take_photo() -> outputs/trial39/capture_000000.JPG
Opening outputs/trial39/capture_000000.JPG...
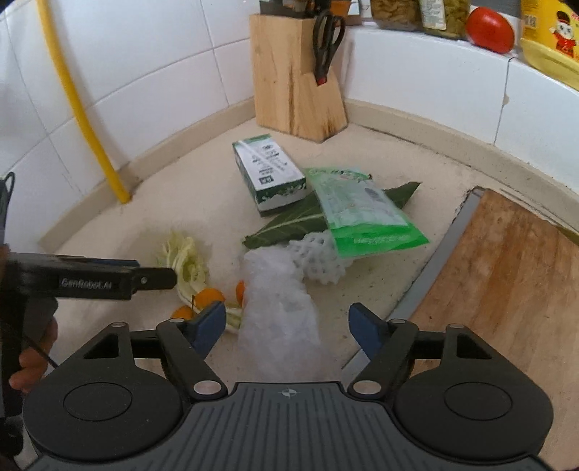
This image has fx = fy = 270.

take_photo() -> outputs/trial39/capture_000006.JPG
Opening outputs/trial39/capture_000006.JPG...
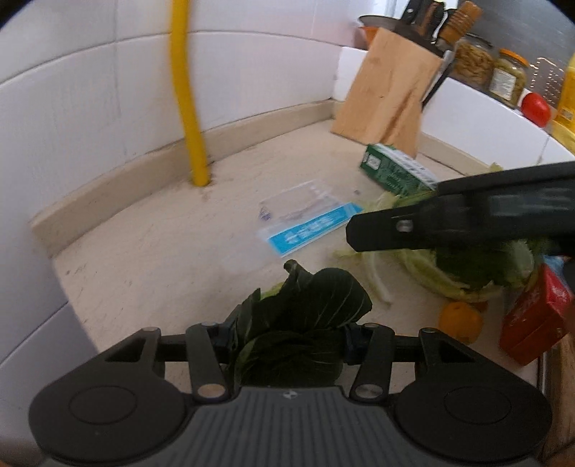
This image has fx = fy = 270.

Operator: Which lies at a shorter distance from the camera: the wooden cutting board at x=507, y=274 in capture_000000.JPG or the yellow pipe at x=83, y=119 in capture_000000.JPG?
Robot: the wooden cutting board
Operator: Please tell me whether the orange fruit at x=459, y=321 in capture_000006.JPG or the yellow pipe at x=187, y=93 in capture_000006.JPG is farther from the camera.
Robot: the yellow pipe
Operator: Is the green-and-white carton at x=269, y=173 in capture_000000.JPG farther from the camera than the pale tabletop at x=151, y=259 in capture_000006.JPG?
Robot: yes
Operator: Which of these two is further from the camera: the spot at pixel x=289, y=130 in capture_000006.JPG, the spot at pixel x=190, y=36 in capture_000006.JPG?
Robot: the spot at pixel x=289, y=130 in capture_000006.JPG
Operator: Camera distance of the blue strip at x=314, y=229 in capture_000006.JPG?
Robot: 0.243 meters
